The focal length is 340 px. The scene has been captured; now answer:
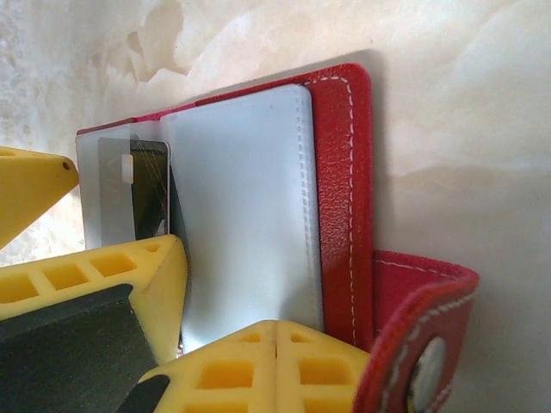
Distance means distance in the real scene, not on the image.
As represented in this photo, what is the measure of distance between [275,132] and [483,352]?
0.218ft

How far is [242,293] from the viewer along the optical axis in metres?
0.102

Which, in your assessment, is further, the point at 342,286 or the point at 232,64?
the point at 232,64

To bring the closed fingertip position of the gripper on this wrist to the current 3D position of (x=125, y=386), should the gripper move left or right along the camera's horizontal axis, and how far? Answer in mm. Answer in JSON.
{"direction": "left", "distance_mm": 39}

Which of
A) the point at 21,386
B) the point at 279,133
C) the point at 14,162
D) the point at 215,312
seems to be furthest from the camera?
the point at 14,162

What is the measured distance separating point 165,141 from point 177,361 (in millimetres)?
75

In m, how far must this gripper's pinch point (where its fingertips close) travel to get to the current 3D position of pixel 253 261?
0.022

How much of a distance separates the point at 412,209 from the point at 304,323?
4.1cm

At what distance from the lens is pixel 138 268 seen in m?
0.090

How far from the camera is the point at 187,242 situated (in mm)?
116

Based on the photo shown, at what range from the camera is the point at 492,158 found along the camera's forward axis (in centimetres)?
6.2

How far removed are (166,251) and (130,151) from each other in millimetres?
50

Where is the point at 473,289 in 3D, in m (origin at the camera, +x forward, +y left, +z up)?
(0.063, -0.037, -0.015)

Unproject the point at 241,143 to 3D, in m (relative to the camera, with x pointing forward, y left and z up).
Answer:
(0.094, 0.009, 0.019)

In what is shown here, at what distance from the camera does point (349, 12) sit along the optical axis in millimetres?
76

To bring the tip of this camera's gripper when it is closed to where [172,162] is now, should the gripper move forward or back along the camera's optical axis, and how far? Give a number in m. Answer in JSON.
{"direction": "forward", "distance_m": 0.021}

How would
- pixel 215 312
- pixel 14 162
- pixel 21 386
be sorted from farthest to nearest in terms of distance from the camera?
pixel 14 162 → pixel 215 312 → pixel 21 386

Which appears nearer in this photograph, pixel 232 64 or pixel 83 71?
pixel 232 64

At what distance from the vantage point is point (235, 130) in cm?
9.5

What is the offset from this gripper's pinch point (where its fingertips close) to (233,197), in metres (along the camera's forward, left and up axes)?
(0.006, 0.013, 0.039)

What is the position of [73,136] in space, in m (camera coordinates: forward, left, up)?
(0.190, 0.114, 0.042)

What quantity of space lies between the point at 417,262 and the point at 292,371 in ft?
0.112

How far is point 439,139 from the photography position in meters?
0.067

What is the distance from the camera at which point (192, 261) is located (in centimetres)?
11.6

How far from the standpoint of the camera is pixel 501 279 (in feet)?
0.205

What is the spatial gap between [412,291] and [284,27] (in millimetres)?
72

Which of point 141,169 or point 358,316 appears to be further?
point 141,169
